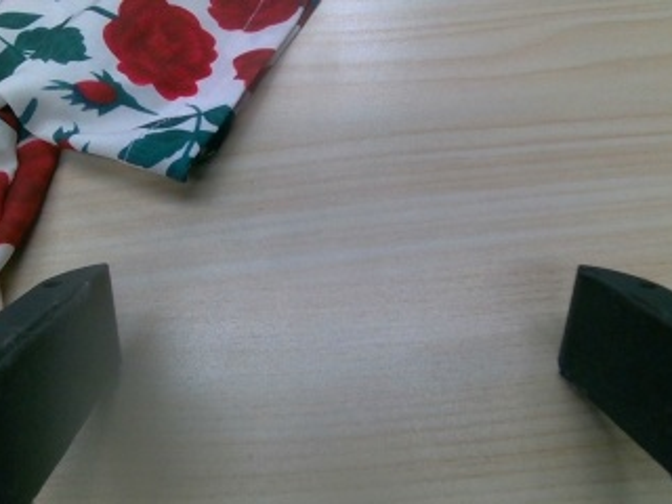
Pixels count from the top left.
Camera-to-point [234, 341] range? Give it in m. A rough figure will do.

Point [234, 341] sits about 0.10 m away.

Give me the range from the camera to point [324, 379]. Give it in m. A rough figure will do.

Somewhere near 0.09 m.

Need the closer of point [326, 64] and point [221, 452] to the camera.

It's point [221, 452].

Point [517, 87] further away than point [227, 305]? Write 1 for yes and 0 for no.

1

